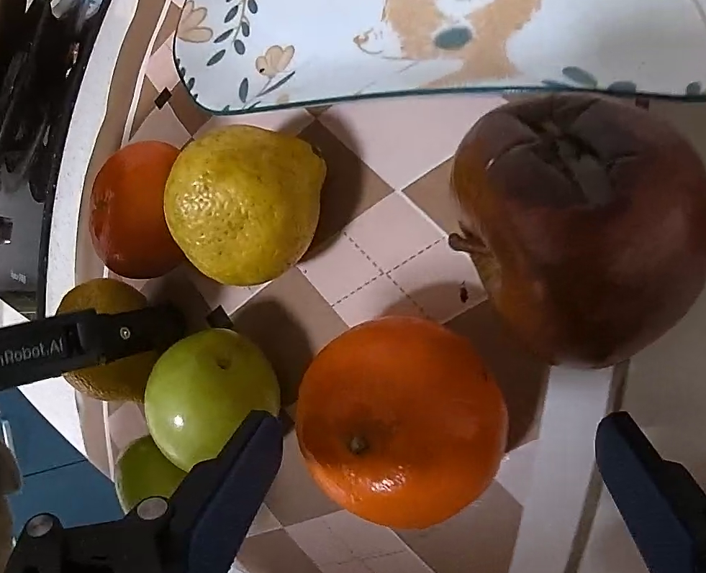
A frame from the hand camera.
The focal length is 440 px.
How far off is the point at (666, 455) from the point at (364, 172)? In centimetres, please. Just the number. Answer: 14.3
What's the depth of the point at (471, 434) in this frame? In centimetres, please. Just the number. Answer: 10.2
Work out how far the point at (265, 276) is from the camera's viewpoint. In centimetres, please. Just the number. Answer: 14.7
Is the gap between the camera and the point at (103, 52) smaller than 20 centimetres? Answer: No.
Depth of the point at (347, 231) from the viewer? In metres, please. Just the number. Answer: 0.164
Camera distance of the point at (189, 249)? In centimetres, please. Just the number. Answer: 14.0
